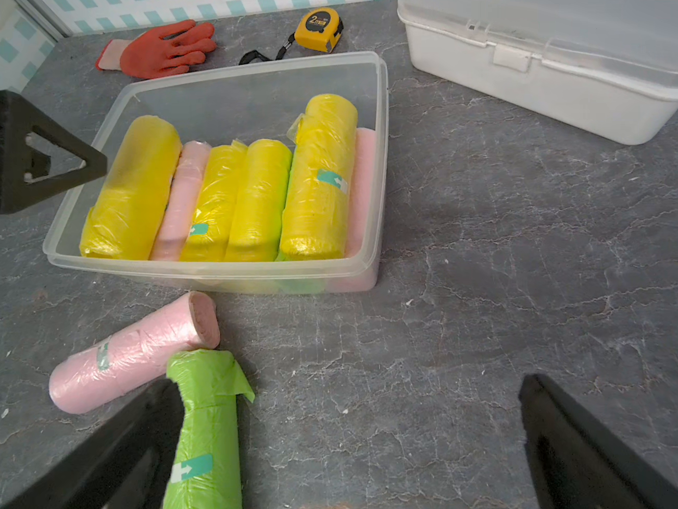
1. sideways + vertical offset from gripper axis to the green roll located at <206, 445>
Shift 0.102 metres to the left and 0.167 metres down.
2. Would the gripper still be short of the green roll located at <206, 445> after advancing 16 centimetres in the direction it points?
Nope.
